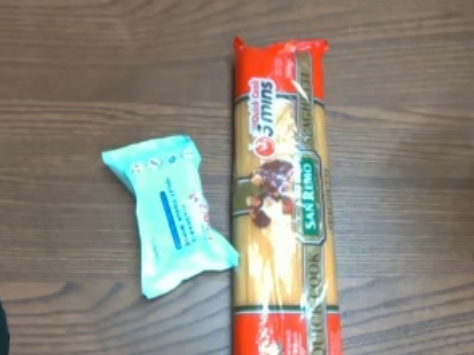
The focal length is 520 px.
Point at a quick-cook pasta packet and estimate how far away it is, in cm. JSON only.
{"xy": [288, 334], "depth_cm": 38.7}
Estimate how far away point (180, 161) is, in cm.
43.6
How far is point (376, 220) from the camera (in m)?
0.465
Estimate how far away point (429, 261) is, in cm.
45.6
